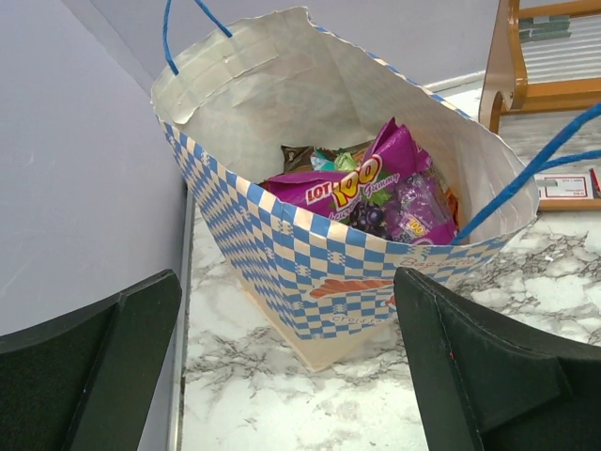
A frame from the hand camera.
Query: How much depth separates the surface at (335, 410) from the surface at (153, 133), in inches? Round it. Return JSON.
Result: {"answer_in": 7}
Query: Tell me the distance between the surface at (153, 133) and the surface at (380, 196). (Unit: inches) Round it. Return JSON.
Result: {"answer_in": 17}
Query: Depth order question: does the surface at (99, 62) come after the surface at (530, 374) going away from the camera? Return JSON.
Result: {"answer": true}
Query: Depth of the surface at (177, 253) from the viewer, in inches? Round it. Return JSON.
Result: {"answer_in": 22}
